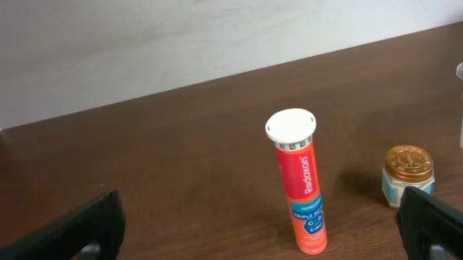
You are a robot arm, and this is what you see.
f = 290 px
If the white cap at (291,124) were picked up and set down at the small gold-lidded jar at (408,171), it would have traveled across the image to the right.
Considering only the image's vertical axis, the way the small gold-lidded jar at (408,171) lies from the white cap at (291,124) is down.
